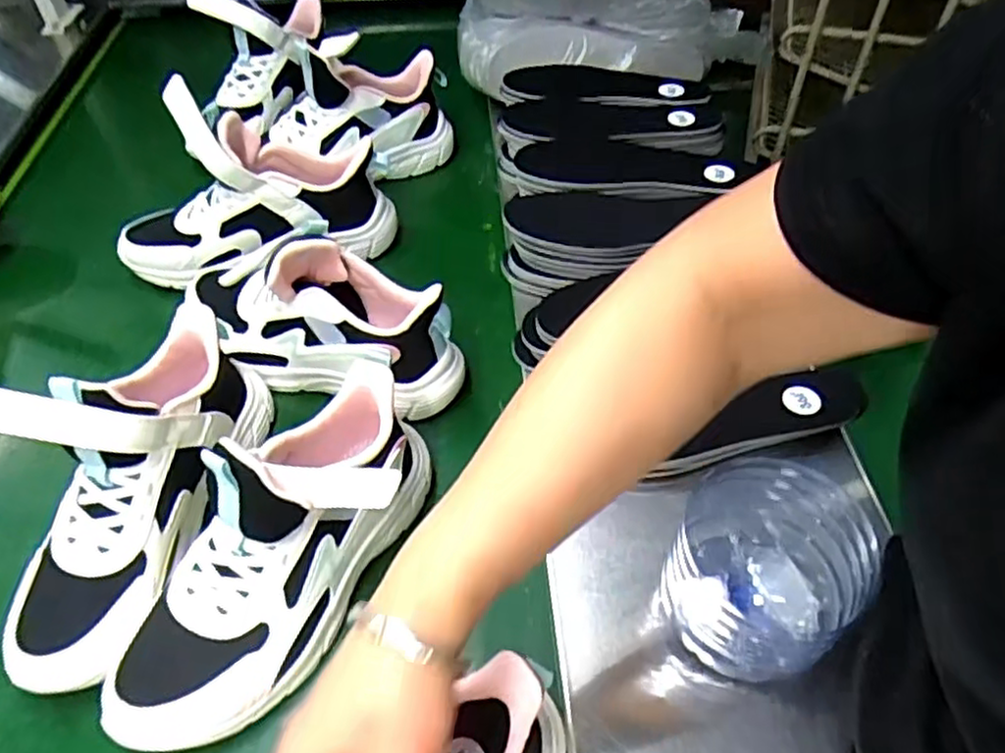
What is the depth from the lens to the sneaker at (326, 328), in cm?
56.0
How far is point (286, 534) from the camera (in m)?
0.383
